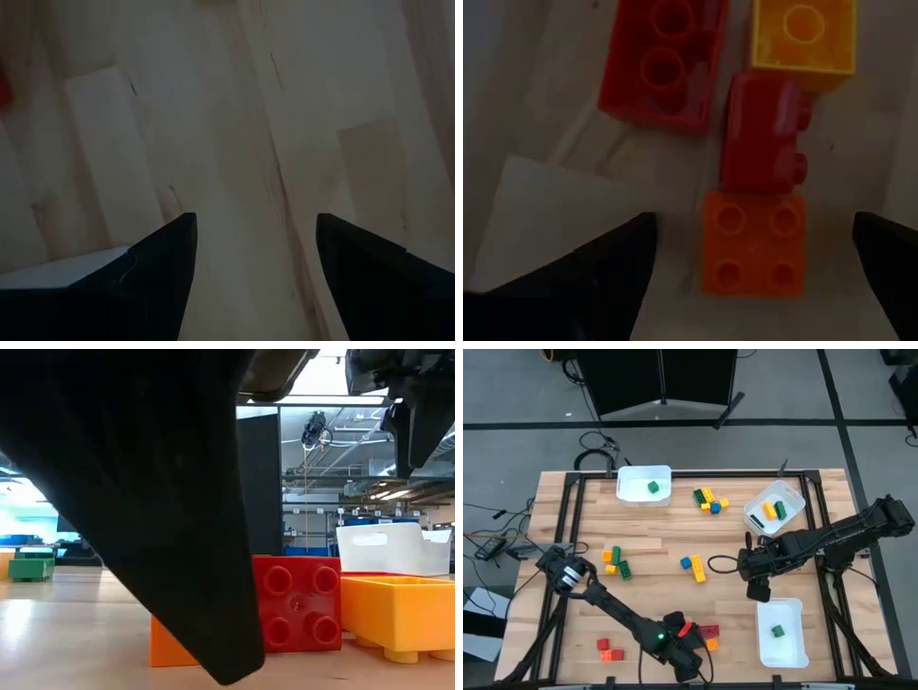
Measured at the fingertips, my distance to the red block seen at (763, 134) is 4cm.
